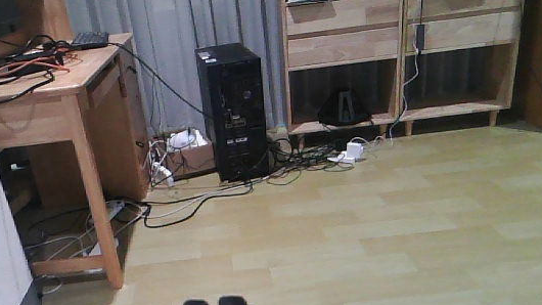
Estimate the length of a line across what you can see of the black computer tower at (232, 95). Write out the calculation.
Actual size ≈ 70.3 cm
Edges: (226, 44), (243, 179)
Size in pixels = √((243 − 226)² + (179 − 44)²) = 136 px
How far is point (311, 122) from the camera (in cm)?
287.3
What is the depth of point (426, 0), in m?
2.475
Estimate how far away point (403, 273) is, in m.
1.685
